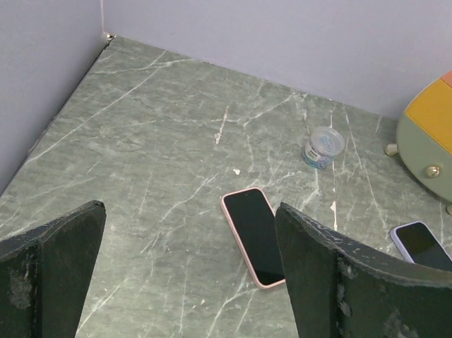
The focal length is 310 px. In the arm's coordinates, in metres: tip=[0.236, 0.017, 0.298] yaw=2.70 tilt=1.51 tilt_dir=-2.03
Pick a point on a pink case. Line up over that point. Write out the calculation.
Pink case: at (255, 235)
Going straight down, the gripper lands at: (150, 315)
Offset right in the image ~ 0.142 m
Offset up in the image ~ 0.115 m
Image right, in the arm's axes = (cos(yaw), sin(yaw)) = (cos(2.70), sin(2.70)) = (-0.904, 0.427)
Image up, in the arm's axes = (-sin(yaw), cos(yaw)) = (-0.427, -0.904)
Move = offset right * image right + offset up * image up = 0.142 * (-0.904, 0.427) + 0.115 * (-0.427, -0.904) = (-0.177, -0.043) m
Target = tip + move = (0.236, 0.017) + (-0.177, -0.043) = (0.059, -0.026) m
Distance to move = sqrt((-0.177)**2 + (-0.043)**2) = 0.182 m
Already lined up (within 0.02 m)? 0.182 >= 0.02, so no
